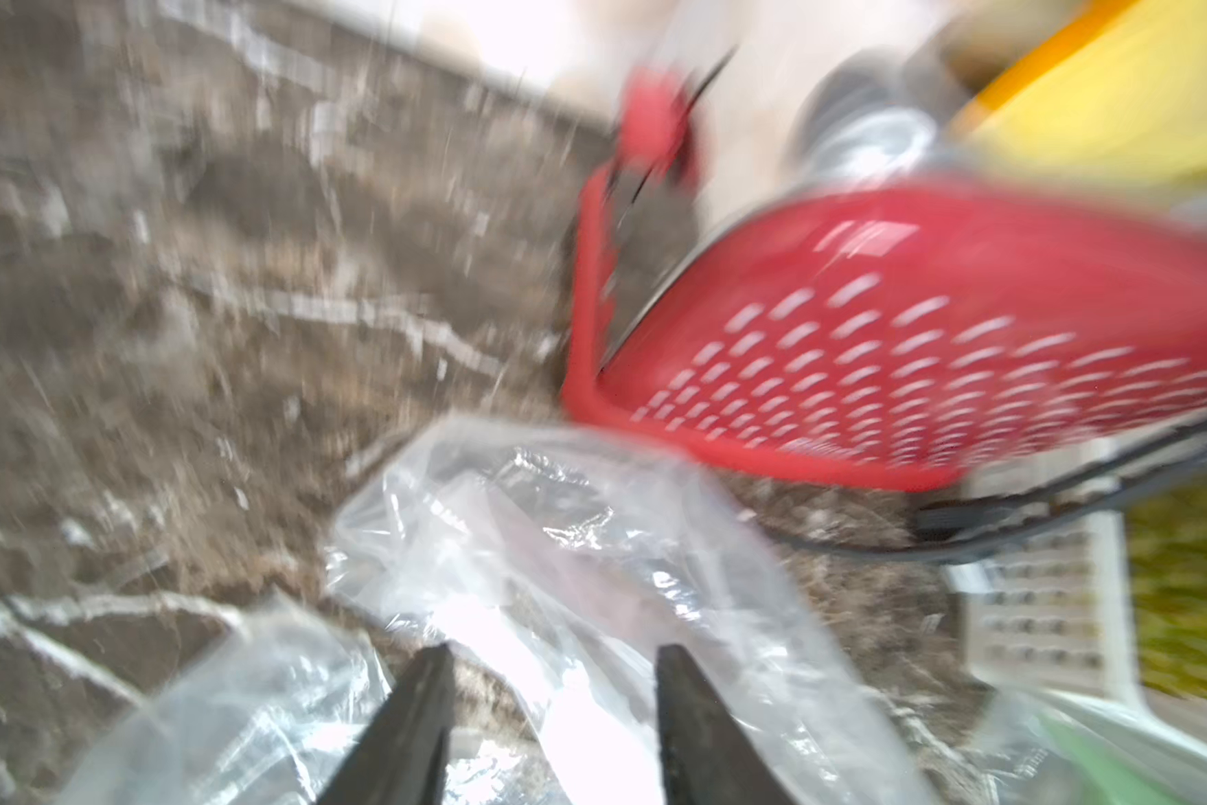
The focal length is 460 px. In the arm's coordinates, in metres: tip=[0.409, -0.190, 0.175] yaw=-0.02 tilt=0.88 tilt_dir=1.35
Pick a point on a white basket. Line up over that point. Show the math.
White basket: pixel (1046, 625)
Where the gripper would land: (477, 636)
Gap right in the picture ≈ 0.295 m
Gap up in the picture ≈ 0.004 m
Picture right, in the arm's axes = (cos(yaw), sin(yaw)) = (cos(-0.02), sin(-0.02)) = (1.000, -0.020)
Picture up, in the arm's axes = (-sin(yaw), cos(yaw)) = (0.020, 1.000)
Move = gap right * picture right + gap up * picture up = 0.295 * (1.000, -0.020) + 0.004 * (0.020, 1.000) = (0.295, -0.002) m
New position = tip + move = (0.409, -0.190) + (0.295, -0.002) = (0.704, -0.192) m
Distance to move = sqrt(0.295^2 + (-0.002)^2) = 0.295 m
Lined up before the move (within 0.02 m)? 0.295 >= 0.02, so no
